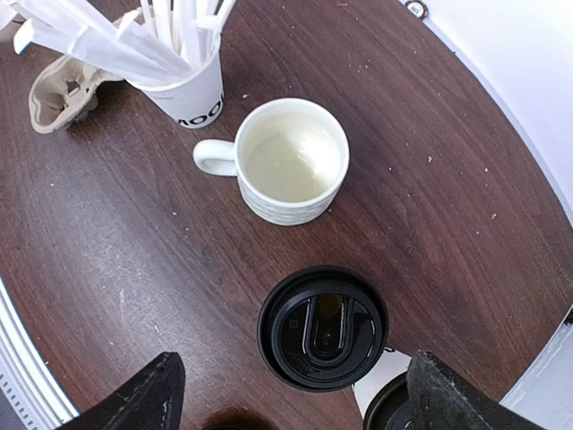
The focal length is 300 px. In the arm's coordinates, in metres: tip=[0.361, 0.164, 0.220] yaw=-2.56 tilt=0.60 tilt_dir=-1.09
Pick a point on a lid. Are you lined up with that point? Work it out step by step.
Lid: at (323, 322)
Going straight down, the gripper lands at: (286, 328)
Offset right in the image ≈ 0.023 m
Offset up in the image ≈ 0.003 m
Image right, in the arm's axes = (cos(yaw), sin(yaw)) = (cos(-2.56), sin(-2.56)) = (-0.836, -0.549)
Image up, in the arm's axes = (-sin(yaw), cos(yaw)) = (0.549, -0.836)
Move = offset right × image right + offset up × image up = 0.023 × (-0.836, -0.549) + 0.003 × (0.549, -0.836) = (-0.018, -0.015) m
New position = tip + move = (0.361, 0.164) + (-0.018, -0.015) = (0.343, 0.149) m
Length of the move = √((-0.018)² + (-0.015)²) = 0.023 m
Lined up (within 0.02 m)? 0.023 ≥ 0.02, so no
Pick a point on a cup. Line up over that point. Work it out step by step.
Cup: at (287, 159)
Going straight down, the gripper lands at: (286, 328)
Offset right in the image ≈ 0.008 m
Offset up in the image ≈ 0.148 m
Image right, in the arm's axes = (cos(yaw), sin(yaw)) = (cos(-2.56), sin(-2.56)) = (-0.836, -0.549)
Image up, in the arm's axes = (-sin(yaw), cos(yaw)) = (0.549, -0.836)
Move = offset right × image right + offset up × image up = 0.008 × (-0.836, -0.549) + 0.148 × (0.549, -0.836) = (0.075, -0.128) m
New position = tip + move = (0.361, 0.164) + (0.075, -0.128) = (0.436, 0.036) m
Length of the move = √(0.075² + (-0.128)²) = 0.148 m
Lined up before the move (within 0.02 m)? 0.148 ≥ 0.02, so no
